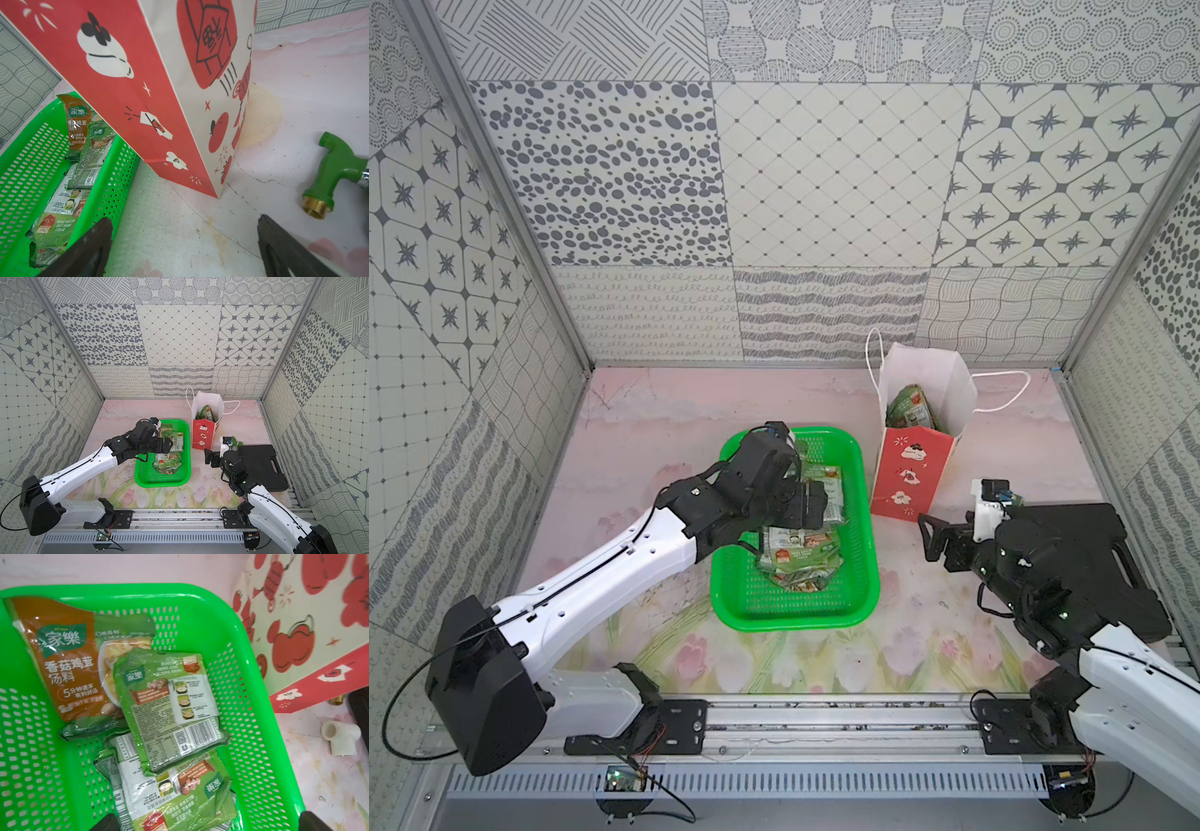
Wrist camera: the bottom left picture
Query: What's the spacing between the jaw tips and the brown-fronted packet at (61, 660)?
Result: Approx. 20.8 cm.
